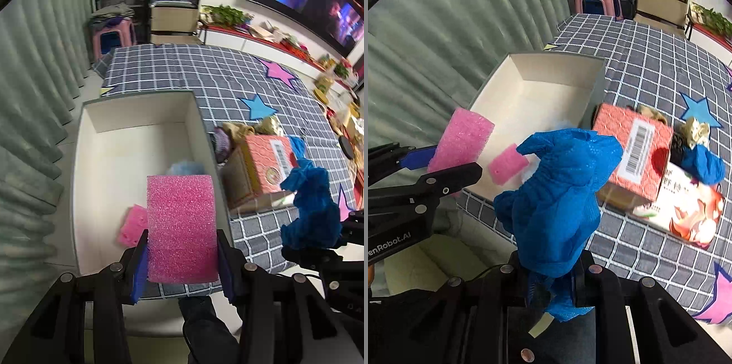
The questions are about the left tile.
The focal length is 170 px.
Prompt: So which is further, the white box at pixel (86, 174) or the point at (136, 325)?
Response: the point at (136, 325)

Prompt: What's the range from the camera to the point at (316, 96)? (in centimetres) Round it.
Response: 58 cm

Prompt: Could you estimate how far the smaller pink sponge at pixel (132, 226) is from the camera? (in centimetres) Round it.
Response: 25 cm

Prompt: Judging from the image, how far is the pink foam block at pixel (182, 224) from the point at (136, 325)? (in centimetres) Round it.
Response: 86 cm

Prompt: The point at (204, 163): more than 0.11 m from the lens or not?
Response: yes

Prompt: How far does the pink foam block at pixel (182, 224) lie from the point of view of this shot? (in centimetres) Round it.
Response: 10 cm

